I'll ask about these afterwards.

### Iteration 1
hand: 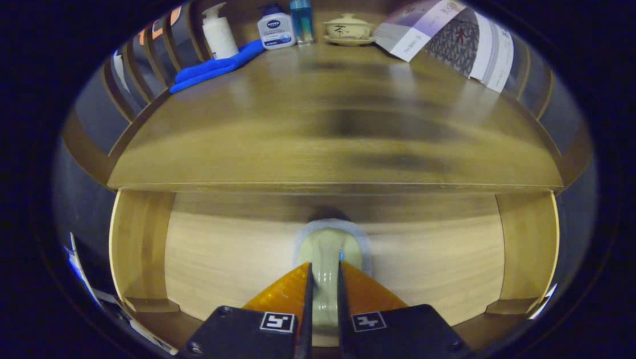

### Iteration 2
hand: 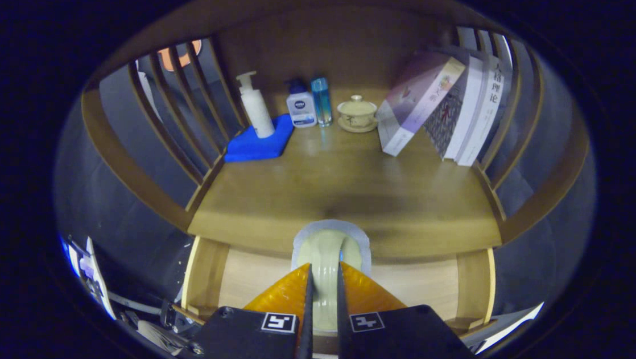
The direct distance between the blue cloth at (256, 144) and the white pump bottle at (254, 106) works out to 3.7 in.
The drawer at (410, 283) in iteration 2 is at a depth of 8.9 in.
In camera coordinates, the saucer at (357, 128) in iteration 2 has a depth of 14.2 in.
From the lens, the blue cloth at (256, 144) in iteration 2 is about 14.2 in away.
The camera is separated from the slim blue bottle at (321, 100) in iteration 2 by 14.0 in.
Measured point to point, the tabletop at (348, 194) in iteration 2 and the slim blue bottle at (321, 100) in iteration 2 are 9.4 in apart.
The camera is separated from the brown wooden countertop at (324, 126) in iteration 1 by 4.1 in.
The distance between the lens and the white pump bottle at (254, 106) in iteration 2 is 13.2 in.
